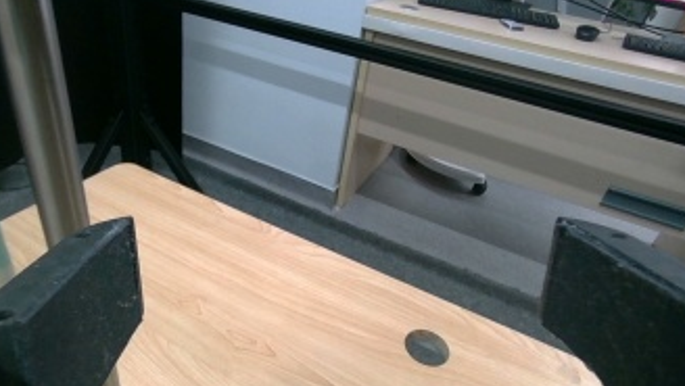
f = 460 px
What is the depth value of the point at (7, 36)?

13.3cm

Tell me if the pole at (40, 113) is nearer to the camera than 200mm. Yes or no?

yes

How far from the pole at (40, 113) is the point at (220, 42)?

162.4cm

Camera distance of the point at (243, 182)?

182.9cm

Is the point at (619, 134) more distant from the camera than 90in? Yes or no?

no

